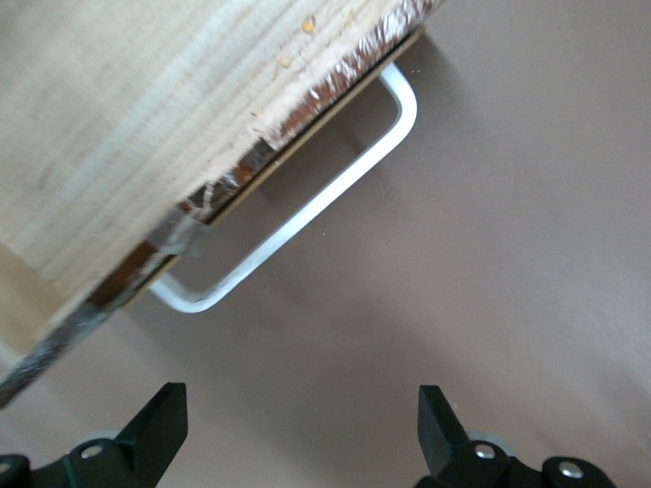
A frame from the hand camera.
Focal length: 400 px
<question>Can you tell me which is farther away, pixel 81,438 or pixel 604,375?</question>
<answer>Pixel 81,438 is deeper.</answer>
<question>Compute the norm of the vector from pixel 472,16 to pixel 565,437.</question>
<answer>My estimate is 387 mm.</answer>
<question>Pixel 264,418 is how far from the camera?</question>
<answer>Approximately 393 mm.</answer>
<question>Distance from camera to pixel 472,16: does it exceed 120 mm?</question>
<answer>yes</answer>
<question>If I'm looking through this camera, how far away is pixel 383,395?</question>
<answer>Close to 379 mm.</answer>
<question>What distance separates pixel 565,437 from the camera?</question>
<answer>The depth is 378 mm.</answer>
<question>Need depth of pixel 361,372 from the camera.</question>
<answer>I'd estimate 374 mm.</answer>
